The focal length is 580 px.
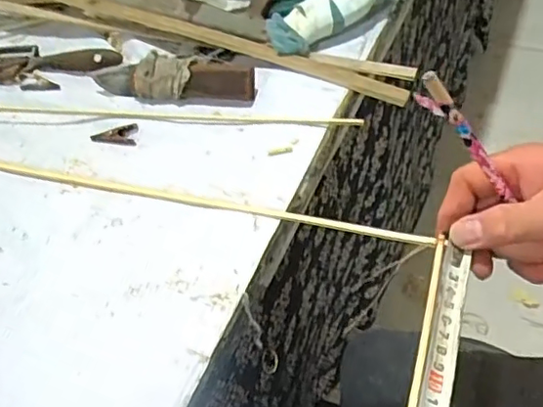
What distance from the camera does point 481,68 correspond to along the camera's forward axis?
1730 mm

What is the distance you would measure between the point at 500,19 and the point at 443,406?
1.874 metres

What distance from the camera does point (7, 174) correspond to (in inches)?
18.72

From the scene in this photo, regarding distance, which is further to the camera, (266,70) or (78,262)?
(266,70)

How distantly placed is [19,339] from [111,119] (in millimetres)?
206

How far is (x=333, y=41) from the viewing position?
544mm

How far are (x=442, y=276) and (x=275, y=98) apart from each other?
0.228 meters

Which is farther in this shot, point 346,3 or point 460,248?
point 346,3

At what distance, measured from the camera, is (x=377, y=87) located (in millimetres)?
496

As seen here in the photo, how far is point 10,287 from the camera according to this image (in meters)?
0.401

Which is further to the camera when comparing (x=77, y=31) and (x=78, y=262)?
(x=77, y=31)

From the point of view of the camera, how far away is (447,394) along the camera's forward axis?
1.020ft

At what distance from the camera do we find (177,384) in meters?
0.337

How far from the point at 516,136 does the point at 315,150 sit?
1.508 meters

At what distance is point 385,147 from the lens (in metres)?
0.682

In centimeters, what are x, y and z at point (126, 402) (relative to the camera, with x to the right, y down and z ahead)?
(-8.3, 11.4, 33.3)

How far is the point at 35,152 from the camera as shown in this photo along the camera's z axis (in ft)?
1.629

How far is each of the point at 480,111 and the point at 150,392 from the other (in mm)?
1508

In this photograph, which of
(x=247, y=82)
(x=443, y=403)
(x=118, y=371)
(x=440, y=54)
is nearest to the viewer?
(x=443, y=403)

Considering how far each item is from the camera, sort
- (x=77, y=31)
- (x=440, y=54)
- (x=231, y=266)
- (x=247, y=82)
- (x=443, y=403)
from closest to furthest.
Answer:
1. (x=443, y=403)
2. (x=231, y=266)
3. (x=247, y=82)
4. (x=77, y=31)
5. (x=440, y=54)

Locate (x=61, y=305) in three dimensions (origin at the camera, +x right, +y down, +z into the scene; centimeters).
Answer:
(-13.9, 6.7, 38.3)

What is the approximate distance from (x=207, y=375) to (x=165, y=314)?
48mm

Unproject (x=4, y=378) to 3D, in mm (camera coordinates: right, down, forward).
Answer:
(-163, 106, 353)
